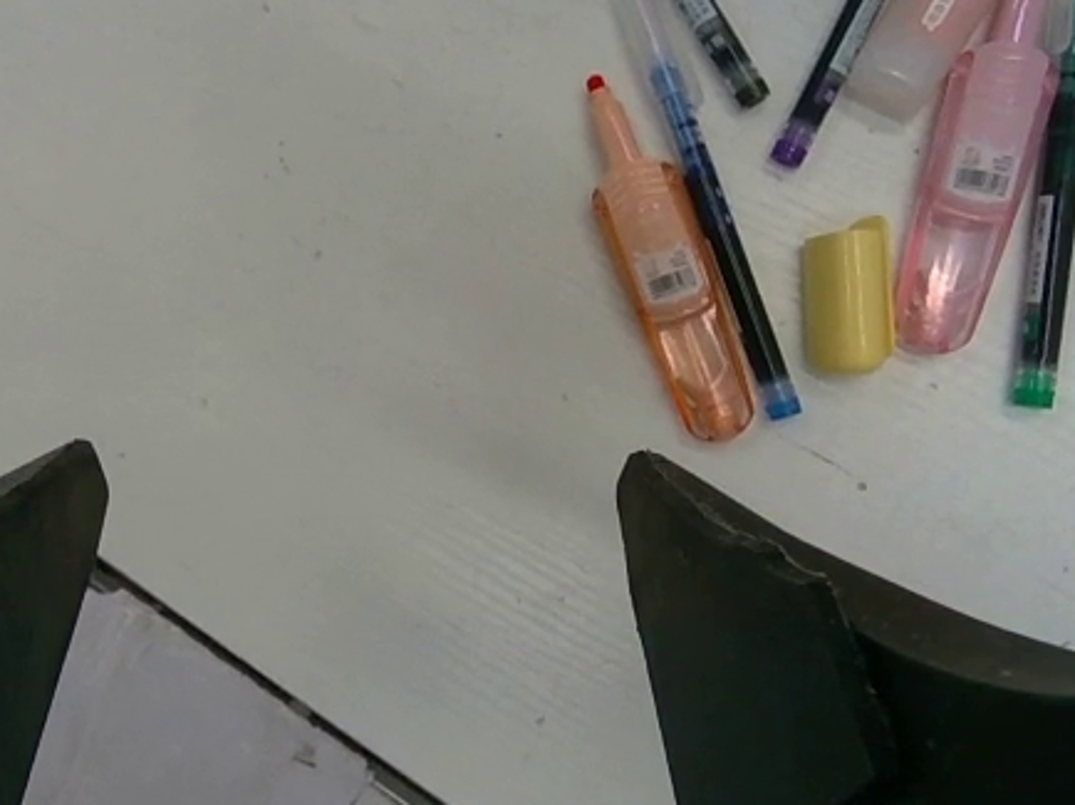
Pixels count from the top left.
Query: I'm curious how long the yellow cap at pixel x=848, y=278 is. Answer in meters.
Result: Around 0.04 m.
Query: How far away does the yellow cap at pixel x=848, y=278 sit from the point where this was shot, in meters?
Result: Around 0.27 m.
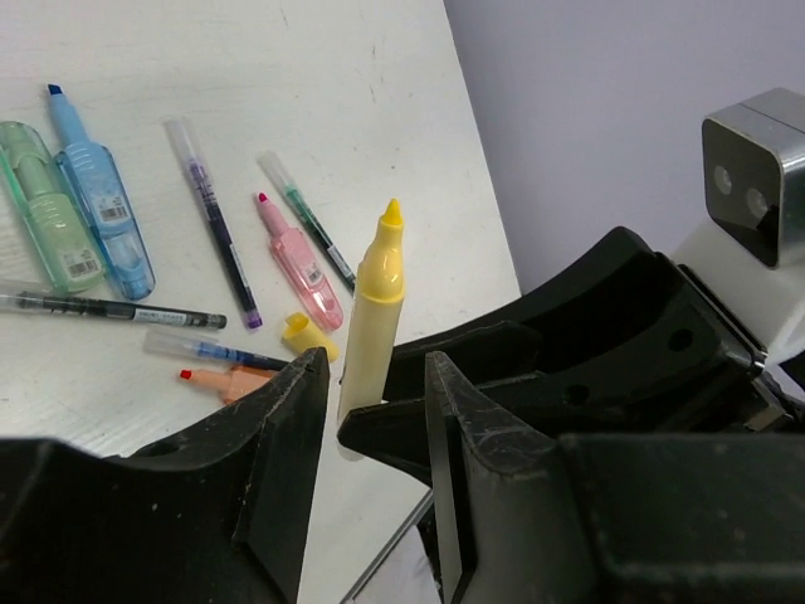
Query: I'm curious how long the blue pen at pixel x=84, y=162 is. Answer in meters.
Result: Around 0.12 m.
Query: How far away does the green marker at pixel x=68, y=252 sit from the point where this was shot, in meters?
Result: Around 0.25 m.
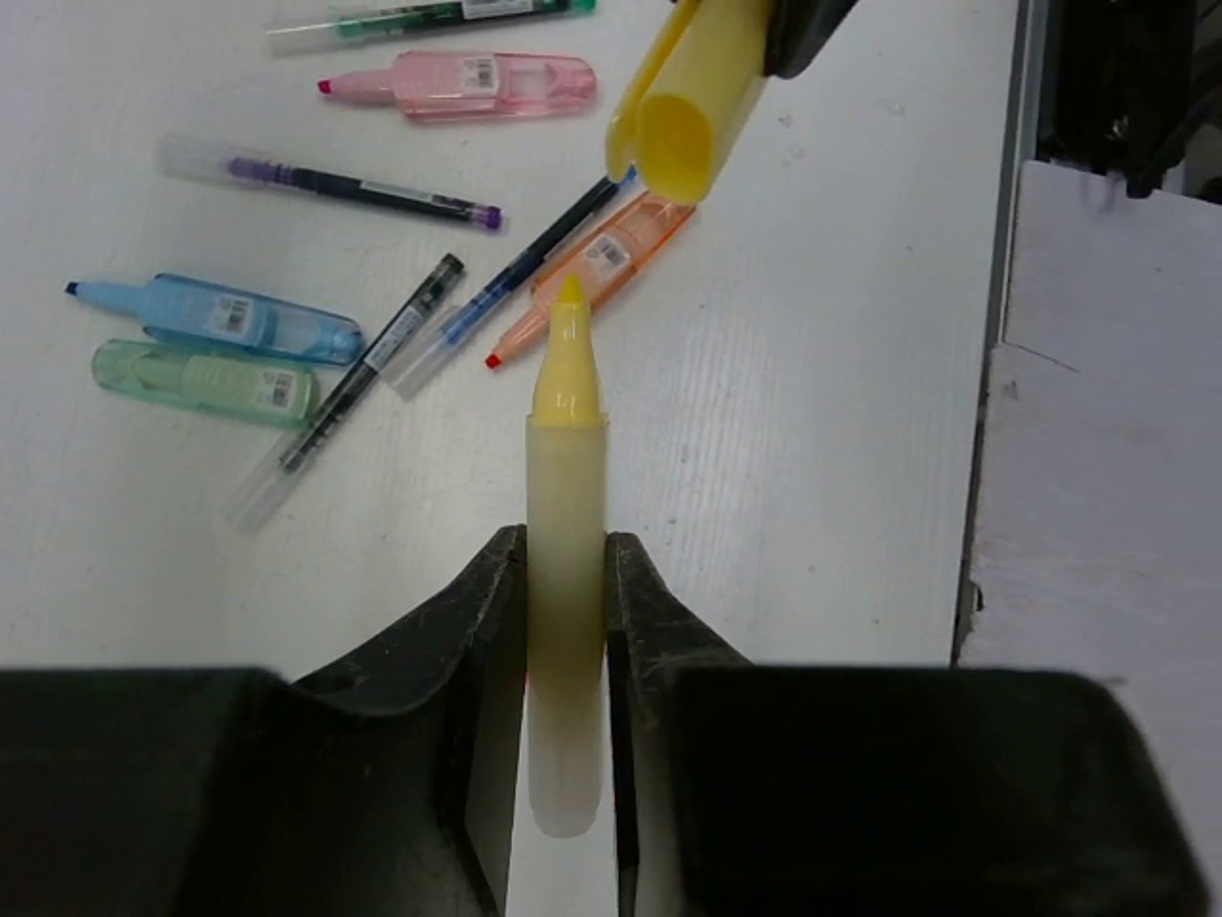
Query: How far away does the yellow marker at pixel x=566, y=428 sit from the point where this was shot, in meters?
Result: Around 0.13 m.
